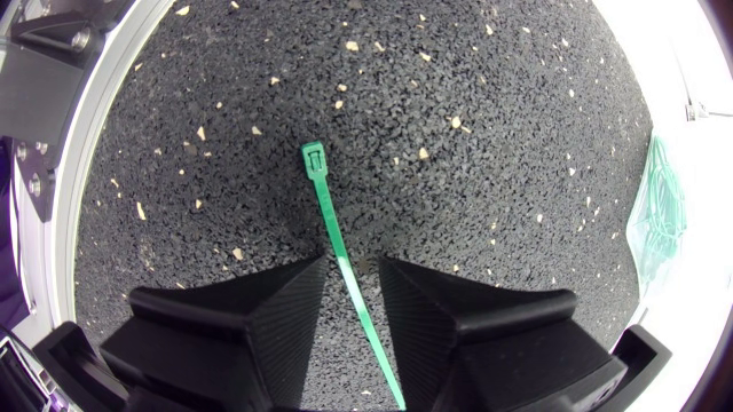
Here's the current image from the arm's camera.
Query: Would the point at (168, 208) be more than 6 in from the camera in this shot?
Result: No
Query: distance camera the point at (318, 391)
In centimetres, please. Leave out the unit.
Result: 12.9
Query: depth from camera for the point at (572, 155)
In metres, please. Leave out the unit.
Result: 0.118
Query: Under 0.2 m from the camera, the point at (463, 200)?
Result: Yes
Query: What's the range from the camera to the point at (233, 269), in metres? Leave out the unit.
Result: 0.111
